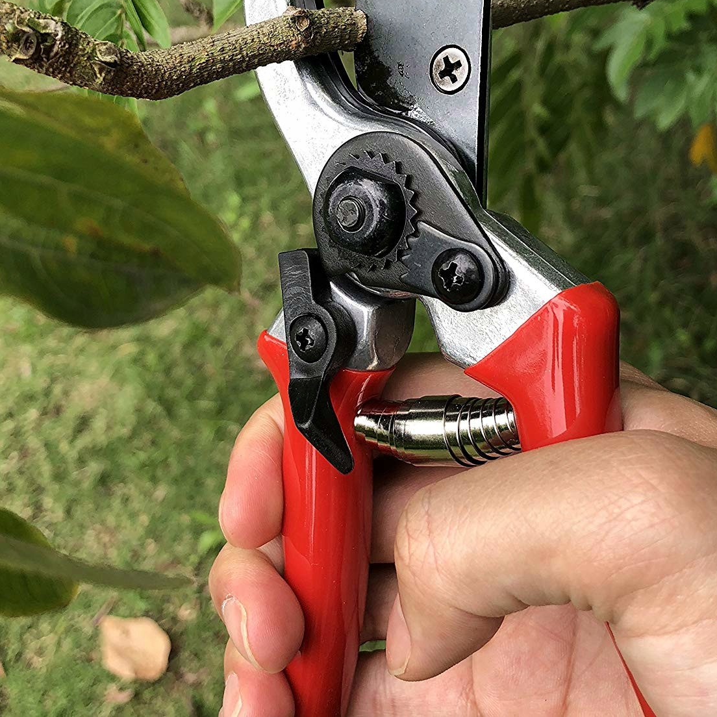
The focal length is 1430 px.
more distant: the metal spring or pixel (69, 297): the metal spring
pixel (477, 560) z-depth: 8.8 in
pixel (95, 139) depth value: 6.7 in
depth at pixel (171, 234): 6.9 in
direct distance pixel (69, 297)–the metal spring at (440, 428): 3.8 in
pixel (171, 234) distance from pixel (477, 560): 3.2 in
